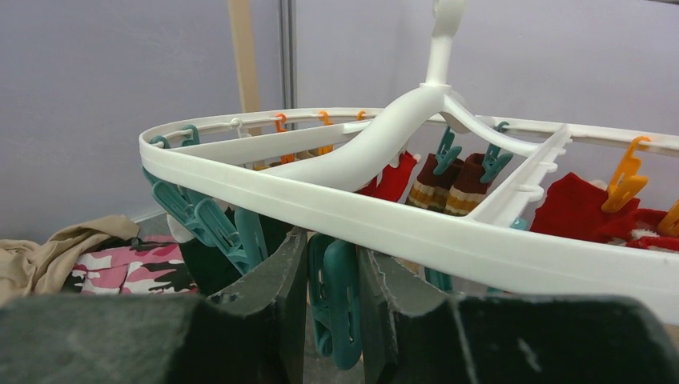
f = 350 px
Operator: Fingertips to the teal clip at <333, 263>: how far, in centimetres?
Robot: 2 centimeters.
